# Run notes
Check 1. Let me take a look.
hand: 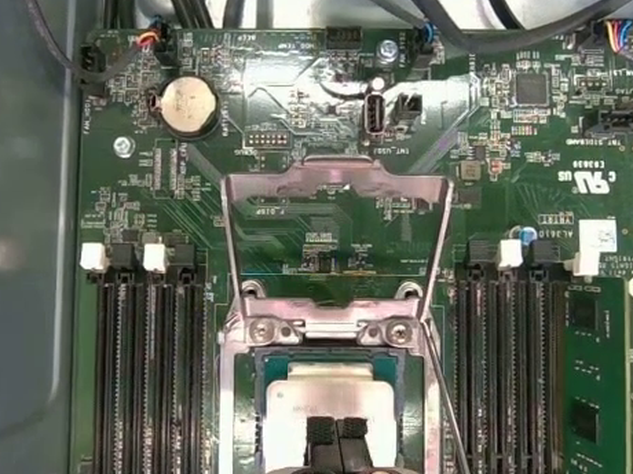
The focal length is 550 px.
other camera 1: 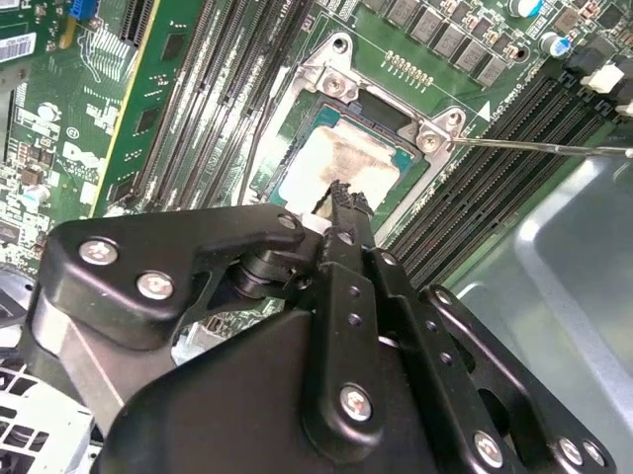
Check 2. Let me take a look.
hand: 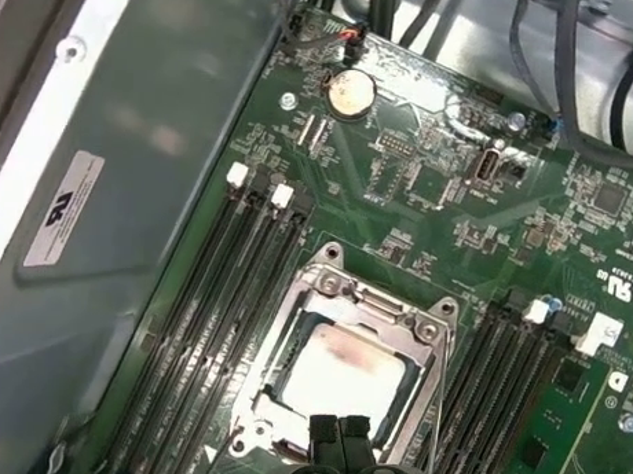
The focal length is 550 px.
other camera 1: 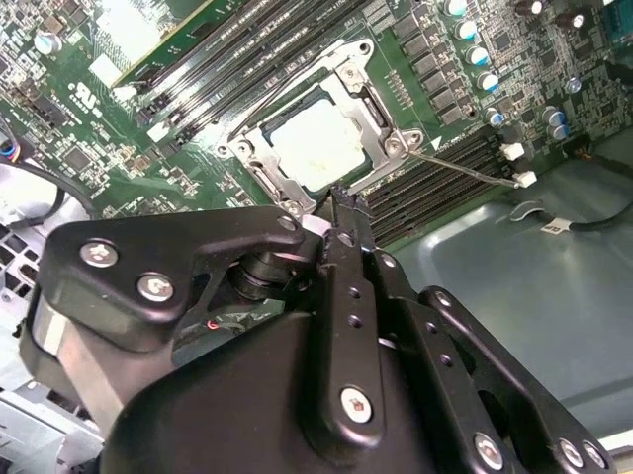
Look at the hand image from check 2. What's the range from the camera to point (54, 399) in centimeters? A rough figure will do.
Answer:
19cm
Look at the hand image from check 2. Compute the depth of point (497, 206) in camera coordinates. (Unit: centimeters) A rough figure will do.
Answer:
24cm
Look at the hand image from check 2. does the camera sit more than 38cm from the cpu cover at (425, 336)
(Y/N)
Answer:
N
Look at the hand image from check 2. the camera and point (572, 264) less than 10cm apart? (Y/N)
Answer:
N
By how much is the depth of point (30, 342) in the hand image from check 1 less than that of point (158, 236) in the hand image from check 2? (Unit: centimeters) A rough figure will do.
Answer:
5cm
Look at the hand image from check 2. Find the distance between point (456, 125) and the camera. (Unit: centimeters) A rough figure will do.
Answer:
24cm
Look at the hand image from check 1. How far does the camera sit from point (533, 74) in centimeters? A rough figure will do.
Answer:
20cm
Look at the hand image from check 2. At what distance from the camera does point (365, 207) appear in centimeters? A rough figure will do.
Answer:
24cm
